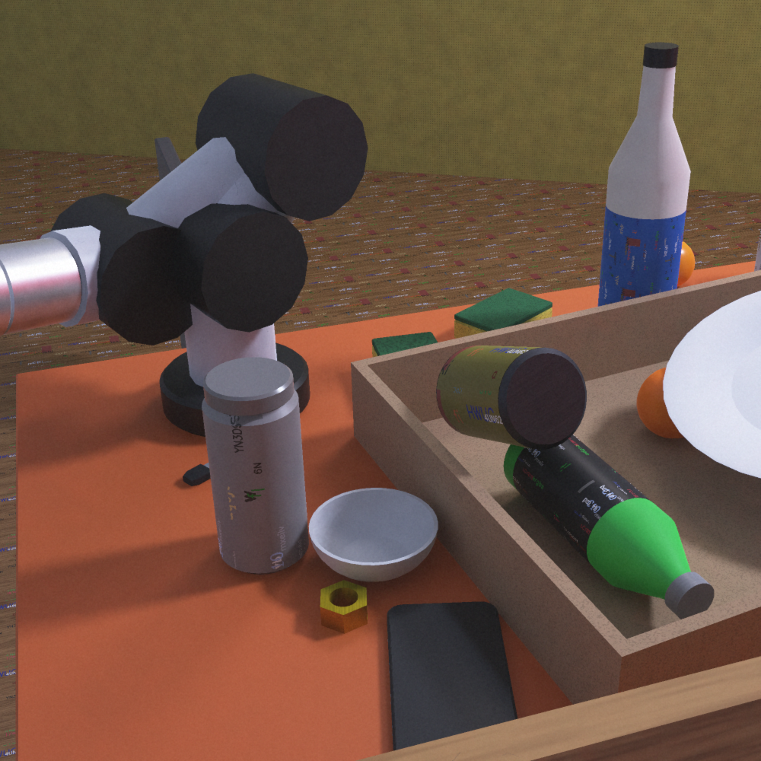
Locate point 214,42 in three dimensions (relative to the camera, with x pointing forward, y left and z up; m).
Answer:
(4.042, 0.635, 1.292)

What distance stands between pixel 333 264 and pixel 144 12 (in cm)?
151.6

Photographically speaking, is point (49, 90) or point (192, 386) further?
point (49, 90)

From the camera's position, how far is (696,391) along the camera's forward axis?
0.883 metres

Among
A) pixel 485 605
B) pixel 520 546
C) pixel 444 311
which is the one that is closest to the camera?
pixel 520 546

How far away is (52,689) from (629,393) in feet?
1.906

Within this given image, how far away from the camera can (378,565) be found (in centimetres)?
73.9

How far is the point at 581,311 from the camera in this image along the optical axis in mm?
997

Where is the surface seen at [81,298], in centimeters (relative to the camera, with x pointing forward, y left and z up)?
(88.0, 24.8, 6.8)

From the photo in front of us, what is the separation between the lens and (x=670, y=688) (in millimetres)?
416

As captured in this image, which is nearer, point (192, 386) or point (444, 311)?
point (192, 386)

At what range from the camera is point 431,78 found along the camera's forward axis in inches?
152.90

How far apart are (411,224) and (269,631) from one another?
9.641 feet

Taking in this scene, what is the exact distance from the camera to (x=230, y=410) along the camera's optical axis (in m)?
0.716

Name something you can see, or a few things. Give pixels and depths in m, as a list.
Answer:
- USB stick (197, 475): 0.889 m
- bowl (374, 533): 0.817 m

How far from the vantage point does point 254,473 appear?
0.735 m

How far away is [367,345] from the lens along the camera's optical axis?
1.114 meters

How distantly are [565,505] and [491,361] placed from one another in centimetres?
11.9
